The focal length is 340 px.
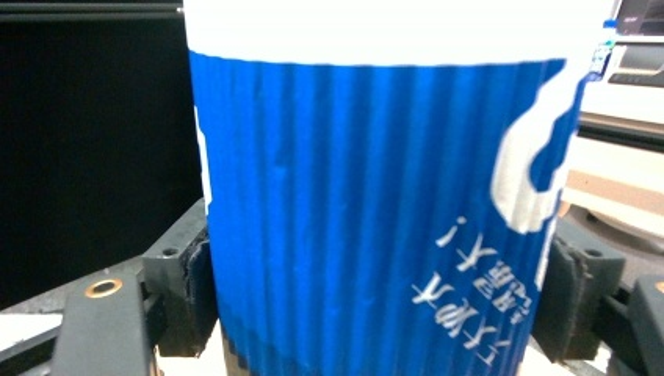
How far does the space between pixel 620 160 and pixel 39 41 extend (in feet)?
5.983

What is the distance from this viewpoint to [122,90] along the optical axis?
1.076 metres

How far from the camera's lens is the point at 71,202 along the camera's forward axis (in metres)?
1.120

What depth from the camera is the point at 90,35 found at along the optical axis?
976mm

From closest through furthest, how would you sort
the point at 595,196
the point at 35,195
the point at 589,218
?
the point at 35,195 → the point at 595,196 → the point at 589,218

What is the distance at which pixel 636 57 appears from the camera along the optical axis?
57.39 inches

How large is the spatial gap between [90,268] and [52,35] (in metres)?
0.795

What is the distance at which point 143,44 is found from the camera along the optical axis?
106.3cm

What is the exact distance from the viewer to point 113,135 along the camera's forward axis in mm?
1111

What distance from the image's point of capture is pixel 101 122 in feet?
3.529

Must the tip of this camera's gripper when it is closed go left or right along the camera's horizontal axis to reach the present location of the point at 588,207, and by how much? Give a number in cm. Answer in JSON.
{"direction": "right", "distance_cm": 95.5}

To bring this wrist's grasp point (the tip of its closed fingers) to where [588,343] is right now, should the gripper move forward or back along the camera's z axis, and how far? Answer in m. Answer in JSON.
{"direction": "back", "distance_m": 0.044}

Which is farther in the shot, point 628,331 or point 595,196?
point 595,196

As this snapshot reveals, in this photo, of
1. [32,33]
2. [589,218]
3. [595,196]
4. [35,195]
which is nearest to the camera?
[32,33]

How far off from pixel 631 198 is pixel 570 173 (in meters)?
0.196

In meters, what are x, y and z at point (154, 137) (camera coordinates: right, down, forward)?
(-0.618, -0.181, 1.186)

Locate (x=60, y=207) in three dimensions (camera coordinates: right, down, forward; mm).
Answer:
(-887, 62, 1107)

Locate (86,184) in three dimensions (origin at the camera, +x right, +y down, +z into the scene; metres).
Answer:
(-0.810, -0.016, 1.122)

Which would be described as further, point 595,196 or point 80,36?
point 595,196

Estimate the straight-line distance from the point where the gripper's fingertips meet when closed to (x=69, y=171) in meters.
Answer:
1.286

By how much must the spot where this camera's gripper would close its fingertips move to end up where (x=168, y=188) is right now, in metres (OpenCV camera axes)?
(-0.623, -0.008, 1.171)

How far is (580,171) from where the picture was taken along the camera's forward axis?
1.251 meters

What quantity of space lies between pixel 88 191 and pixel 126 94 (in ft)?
1.160

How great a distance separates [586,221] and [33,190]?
91.26 inches

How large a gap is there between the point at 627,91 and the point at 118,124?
67.53 inches

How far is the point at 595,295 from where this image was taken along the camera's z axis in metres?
0.064

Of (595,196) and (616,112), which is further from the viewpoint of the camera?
(595,196)
